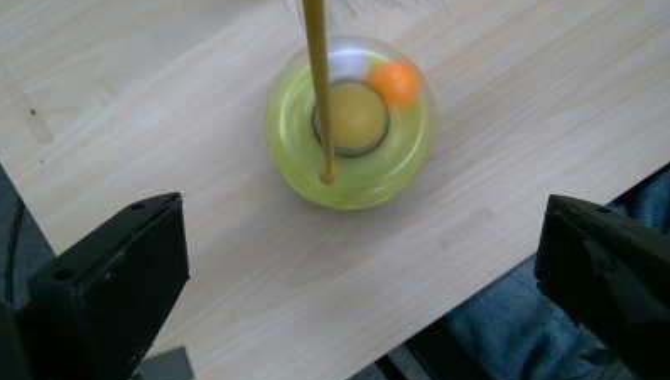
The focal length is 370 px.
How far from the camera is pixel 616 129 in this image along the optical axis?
0.792 ft

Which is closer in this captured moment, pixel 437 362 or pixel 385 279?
pixel 385 279

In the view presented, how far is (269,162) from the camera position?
0.231 meters

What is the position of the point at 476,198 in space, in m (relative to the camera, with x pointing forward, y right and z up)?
(0.236, 0.090, -0.005)

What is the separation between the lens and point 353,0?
23.8 cm

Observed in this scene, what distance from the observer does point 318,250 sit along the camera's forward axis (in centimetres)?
23.0

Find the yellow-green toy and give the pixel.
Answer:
[351,125]

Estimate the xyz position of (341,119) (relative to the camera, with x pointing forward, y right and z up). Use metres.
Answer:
(0.174, 0.003, 0.034)

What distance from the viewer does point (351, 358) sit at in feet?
0.745

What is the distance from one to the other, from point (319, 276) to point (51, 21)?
0.786ft

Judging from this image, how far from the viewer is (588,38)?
24.3 cm

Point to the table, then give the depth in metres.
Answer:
(508, 86), 0.239 metres

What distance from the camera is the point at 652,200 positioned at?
0.289 m

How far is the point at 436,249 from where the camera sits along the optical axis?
23.3 centimetres

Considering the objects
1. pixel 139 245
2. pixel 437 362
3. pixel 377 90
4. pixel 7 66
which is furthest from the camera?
pixel 437 362

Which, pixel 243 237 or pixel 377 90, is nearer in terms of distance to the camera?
pixel 377 90

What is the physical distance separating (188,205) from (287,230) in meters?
0.065

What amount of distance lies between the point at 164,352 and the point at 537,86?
291 mm

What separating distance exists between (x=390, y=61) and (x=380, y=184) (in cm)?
6.2
